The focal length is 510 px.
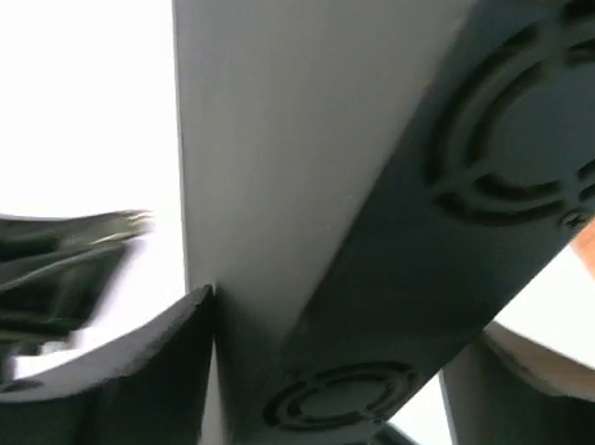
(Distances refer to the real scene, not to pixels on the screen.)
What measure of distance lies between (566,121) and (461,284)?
0.114 ft

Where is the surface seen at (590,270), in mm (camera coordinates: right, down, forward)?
(225, 37, 378)

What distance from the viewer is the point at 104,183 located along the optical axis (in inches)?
35.47

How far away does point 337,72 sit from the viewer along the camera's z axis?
74 millimetres

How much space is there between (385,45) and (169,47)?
944 mm

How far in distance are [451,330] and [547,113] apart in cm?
5.3

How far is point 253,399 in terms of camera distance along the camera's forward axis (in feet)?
0.363

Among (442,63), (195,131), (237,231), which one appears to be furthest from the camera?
(195,131)

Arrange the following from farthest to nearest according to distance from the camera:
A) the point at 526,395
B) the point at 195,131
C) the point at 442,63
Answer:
the point at 195,131, the point at 526,395, the point at 442,63

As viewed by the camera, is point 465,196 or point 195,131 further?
point 195,131

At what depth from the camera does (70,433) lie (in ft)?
0.215

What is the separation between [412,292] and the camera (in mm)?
85

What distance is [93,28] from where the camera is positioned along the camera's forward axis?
2.882 ft

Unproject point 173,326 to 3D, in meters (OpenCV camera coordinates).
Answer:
(-0.026, 0.022, 0.111)

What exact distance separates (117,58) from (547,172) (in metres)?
0.940

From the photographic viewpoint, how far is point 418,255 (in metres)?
0.077

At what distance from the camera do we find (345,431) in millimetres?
134

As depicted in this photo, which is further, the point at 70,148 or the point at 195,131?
the point at 70,148

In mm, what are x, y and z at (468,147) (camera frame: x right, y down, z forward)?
(21, -9, 61)

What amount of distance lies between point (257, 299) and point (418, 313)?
0.113 ft

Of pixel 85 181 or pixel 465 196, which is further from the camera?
pixel 85 181

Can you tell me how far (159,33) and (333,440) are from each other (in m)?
0.910

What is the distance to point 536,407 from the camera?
0.072 meters
